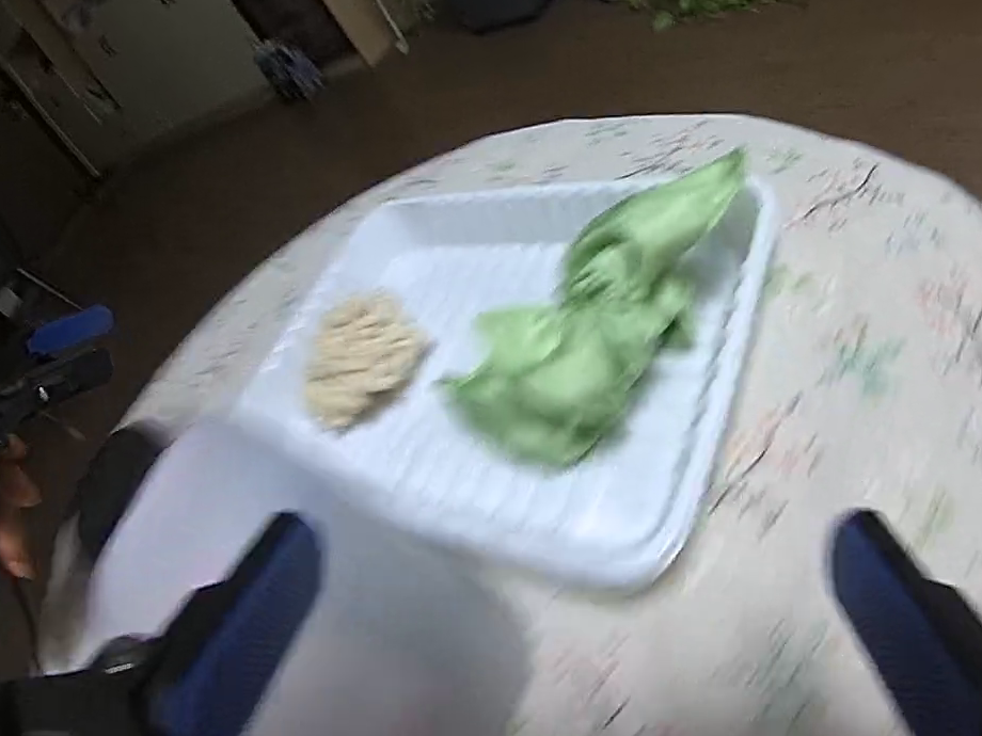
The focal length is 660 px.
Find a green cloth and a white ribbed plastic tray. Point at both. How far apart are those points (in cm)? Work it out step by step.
Green cloth: pixel (550, 392), depth ≈ 24.9 cm
White ribbed plastic tray: pixel (603, 521), depth ≈ 25.2 cm
Difference in the image plane ≈ 5.6 cm
Depth difference = 25.2 − 24.9 = 0.3 cm
Total distance = √(difference in the image plane² + depth difference²) = √(5.6² + 0.3²) = 5.6 cm
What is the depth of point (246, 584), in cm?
8.3
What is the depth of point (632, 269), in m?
0.26
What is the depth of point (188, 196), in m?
2.41
